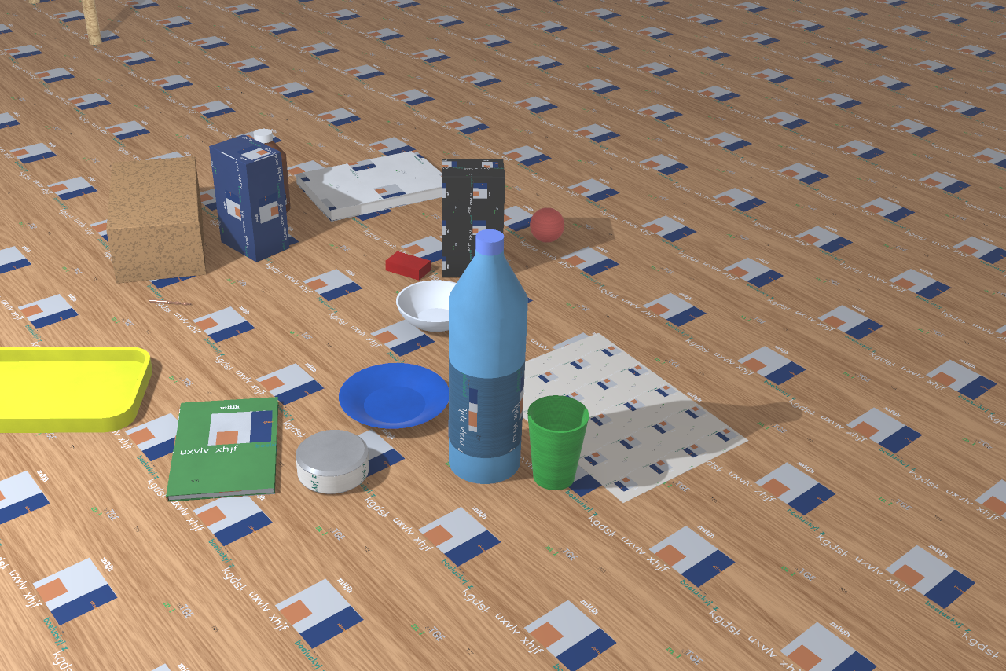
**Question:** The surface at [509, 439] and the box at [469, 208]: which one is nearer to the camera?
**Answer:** the surface at [509, 439]

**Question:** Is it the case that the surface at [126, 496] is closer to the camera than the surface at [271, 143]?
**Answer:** yes

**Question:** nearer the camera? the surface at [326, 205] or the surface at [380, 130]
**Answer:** the surface at [326, 205]

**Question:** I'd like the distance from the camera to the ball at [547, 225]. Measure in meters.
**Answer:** roughly 1.79 m

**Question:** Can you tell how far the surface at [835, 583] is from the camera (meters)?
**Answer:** roughly 1.21 m

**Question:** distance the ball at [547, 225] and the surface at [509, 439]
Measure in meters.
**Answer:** roughly 0.58 m

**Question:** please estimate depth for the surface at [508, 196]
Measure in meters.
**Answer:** roughly 1.97 m

